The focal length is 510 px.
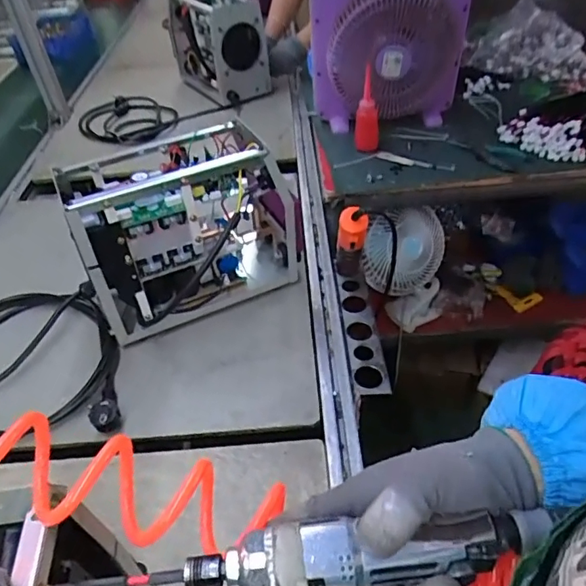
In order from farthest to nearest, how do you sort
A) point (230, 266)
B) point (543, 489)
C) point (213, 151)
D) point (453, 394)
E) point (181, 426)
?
point (453, 394) > point (230, 266) > point (213, 151) > point (181, 426) > point (543, 489)

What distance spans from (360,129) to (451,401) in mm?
766

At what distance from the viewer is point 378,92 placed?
1.10m

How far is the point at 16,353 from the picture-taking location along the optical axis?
2.732ft

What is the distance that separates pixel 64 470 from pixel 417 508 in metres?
0.50

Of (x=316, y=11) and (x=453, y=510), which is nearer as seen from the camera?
(x=453, y=510)

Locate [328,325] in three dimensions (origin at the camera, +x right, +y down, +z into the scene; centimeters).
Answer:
(5.5, 5.0, 78.5)

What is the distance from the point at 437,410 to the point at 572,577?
3.985 ft

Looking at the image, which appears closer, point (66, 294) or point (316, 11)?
point (66, 294)

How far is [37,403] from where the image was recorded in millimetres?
706

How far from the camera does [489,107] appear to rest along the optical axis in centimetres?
118.9

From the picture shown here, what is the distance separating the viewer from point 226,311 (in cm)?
79.4

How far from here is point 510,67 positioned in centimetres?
120.1

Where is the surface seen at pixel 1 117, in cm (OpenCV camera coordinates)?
(-82.6, -49.8, 145.2)

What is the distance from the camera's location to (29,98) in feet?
5.06

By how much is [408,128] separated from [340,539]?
99.5 centimetres

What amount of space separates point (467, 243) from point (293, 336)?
0.85 metres

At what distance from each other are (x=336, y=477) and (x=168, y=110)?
3.766ft

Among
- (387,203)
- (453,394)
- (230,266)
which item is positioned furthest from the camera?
(453,394)

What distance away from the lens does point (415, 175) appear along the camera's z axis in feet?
3.32

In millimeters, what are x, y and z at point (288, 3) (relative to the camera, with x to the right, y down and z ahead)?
(-16, -966, 1710)

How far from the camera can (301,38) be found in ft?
5.07
